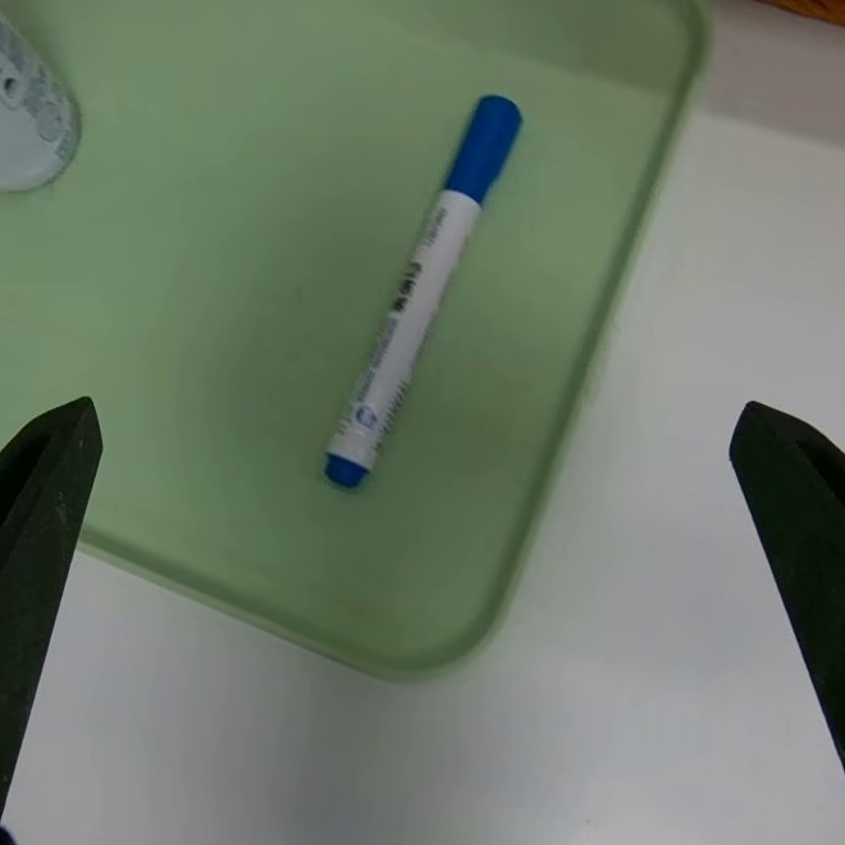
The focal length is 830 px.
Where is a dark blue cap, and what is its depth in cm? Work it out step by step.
Pixel: (496, 119)
Edges: (465, 193), (506, 98)
Size in the image = √((506 − 465)² + (193 − 98)²) = 103 px
Physical size ≈ 3.7 cm
Depth = focal length × physical size ÷ size in the image = 830 × 3.7 ÷ 103 = 29.8 cm
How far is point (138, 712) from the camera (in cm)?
29.3
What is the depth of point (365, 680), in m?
0.282
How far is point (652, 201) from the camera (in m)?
0.289
